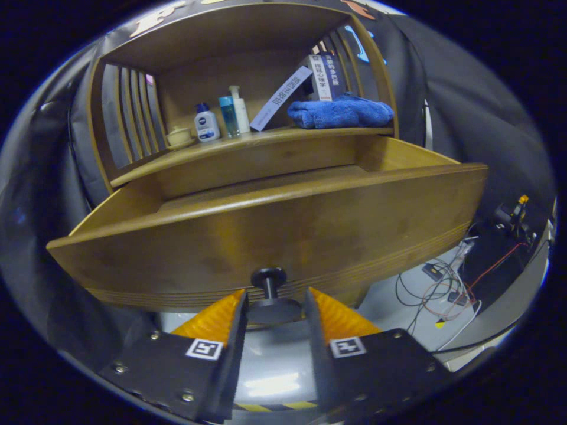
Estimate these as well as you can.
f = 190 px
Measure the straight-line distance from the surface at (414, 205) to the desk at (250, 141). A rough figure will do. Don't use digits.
Two hundred thirty-seven millimetres
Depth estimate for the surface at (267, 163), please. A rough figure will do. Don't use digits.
Four hundred eight millimetres
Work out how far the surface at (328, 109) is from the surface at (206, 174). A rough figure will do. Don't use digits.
Two hundred ninety-two millimetres
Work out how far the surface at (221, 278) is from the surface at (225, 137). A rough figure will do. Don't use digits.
Four hundred seventy-two millimetres
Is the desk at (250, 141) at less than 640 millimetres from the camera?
Yes
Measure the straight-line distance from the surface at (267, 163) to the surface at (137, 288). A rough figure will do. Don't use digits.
Three hundred fifty-nine millimetres
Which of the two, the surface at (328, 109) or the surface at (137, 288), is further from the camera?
The surface at (328, 109)
